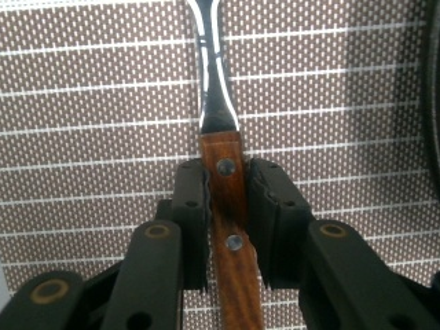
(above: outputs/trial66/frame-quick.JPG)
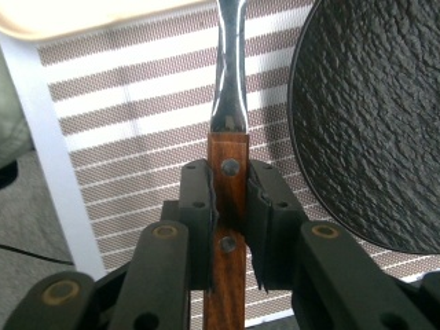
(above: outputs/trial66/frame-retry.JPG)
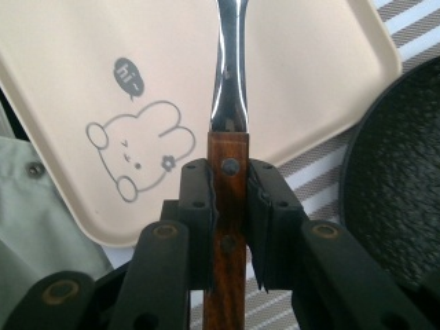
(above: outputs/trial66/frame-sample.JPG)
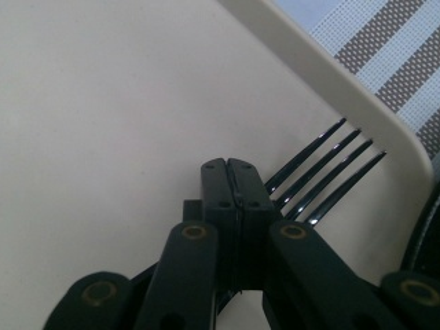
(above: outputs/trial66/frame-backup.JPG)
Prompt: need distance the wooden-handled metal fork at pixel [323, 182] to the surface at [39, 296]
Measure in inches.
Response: 4.5 inches

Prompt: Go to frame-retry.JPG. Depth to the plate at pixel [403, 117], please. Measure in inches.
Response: 8.2 inches

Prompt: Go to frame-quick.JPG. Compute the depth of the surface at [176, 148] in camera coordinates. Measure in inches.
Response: 4.2 inches

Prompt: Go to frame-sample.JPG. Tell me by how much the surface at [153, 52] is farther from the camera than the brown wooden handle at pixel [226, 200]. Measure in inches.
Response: 5.2 inches

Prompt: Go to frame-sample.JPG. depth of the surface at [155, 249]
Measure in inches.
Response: 2.5 inches

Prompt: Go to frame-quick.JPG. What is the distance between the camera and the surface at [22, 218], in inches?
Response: 4.2 inches

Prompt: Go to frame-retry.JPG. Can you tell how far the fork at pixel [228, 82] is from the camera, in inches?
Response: 3.8 inches

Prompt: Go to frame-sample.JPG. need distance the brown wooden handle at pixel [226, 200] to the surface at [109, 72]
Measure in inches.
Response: 7.0 inches

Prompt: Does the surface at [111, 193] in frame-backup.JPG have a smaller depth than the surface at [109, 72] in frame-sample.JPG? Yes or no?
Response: Yes

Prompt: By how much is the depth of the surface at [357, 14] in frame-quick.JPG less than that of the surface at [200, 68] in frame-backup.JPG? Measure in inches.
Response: 0.8 inches

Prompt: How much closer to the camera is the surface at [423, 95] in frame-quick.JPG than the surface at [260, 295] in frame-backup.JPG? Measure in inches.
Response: 0.8 inches

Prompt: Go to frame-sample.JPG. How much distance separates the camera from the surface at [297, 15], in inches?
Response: 9.2 inches

